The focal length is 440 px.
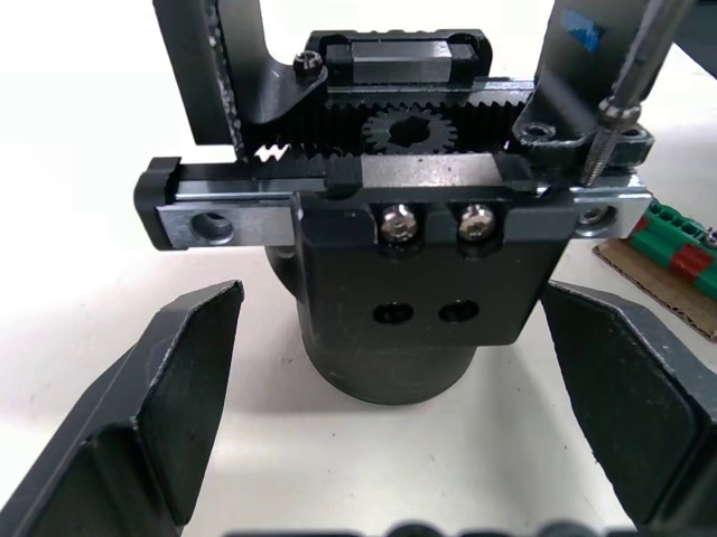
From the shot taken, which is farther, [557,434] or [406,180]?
[557,434]

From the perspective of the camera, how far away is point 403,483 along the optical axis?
0.304 feet

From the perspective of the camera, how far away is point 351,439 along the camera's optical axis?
99mm

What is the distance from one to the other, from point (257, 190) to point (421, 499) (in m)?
0.07

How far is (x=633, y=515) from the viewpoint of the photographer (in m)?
0.07

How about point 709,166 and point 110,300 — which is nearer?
point 110,300

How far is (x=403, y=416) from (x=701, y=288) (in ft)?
0.30

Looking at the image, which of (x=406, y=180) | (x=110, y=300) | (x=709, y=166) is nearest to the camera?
(x=406, y=180)

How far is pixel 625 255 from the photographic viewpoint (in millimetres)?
134

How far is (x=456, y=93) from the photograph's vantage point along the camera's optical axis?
0.08 m

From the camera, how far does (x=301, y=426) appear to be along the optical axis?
0.330 ft

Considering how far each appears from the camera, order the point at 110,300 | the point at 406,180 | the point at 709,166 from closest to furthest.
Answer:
the point at 406,180 → the point at 110,300 → the point at 709,166

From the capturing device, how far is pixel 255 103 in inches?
2.62

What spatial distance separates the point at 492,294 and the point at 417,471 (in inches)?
1.97

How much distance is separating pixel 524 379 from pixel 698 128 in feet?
0.50

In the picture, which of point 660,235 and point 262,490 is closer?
point 262,490

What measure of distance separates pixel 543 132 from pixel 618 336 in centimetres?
3.5

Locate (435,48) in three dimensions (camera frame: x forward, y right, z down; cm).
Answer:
(8.0, 1.4, -4.0)

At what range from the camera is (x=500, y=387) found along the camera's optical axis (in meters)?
0.11

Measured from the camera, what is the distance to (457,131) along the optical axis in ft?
0.26

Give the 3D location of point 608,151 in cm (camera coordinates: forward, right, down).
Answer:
(6.2, 3.6, -1.6)

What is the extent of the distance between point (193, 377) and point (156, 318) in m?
0.01

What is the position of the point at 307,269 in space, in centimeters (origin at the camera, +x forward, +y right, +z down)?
(6.1, -0.7, 0.0)
